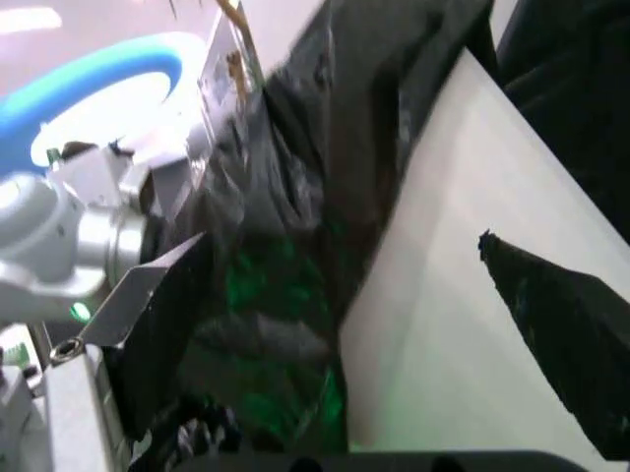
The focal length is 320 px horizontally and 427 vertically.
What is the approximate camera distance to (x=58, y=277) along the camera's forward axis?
0.289 metres

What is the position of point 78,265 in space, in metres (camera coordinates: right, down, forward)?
(-0.216, 0.017, 0.296)

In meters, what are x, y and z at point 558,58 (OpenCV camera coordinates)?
(0.272, -0.151, 0.344)

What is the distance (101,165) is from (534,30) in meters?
1.657

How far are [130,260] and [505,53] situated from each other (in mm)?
457

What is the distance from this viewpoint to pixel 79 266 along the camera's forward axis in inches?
11.66

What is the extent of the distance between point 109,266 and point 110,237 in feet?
0.069

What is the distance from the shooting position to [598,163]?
34.1 centimetres

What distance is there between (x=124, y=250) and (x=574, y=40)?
48.6 cm

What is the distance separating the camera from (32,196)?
28.1 cm

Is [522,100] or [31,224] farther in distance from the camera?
[522,100]

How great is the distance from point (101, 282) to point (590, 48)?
1.687ft

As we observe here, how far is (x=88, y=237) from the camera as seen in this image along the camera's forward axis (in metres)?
0.297

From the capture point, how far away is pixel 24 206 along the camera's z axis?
27.5cm

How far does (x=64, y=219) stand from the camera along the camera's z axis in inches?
11.46

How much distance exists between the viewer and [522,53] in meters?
0.367

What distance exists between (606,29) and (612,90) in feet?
0.150

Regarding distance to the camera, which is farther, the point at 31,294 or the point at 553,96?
the point at 553,96

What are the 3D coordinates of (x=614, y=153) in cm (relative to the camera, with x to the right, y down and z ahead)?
(32.0, -6.9, 33.0)

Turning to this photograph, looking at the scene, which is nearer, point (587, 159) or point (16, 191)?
point (16, 191)

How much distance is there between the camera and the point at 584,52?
0.327m
